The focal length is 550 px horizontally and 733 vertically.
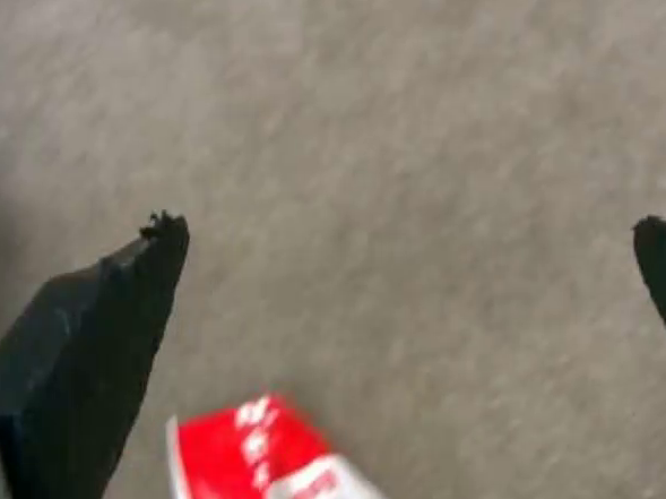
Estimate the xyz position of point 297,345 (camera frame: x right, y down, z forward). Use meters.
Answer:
(-0.017, 0.037, 0.287)

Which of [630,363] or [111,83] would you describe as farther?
[111,83]

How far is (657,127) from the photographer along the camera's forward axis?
0.929 feet

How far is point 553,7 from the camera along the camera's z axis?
31.0 cm

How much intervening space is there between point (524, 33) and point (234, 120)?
0.566 feet

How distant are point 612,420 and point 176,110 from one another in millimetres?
269

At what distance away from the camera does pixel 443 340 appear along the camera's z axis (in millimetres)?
275

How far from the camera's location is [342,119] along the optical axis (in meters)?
0.32

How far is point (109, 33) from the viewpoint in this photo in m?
0.36

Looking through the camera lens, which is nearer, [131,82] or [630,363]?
[630,363]

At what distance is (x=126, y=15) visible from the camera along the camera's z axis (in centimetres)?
35.7

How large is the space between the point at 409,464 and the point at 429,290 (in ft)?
0.22

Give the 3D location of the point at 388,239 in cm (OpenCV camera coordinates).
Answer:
(3.0, -0.4, 29.3)

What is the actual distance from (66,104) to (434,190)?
0.752 ft

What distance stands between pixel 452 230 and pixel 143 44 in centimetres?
21.1

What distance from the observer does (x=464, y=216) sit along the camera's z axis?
0.948 feet

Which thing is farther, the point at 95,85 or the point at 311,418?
the point at 95,85

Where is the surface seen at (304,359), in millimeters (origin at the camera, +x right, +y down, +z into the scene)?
(-14, 42, 285)

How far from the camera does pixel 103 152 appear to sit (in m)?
0.34

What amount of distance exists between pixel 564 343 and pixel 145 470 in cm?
21.5

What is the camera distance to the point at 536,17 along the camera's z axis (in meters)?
0.31
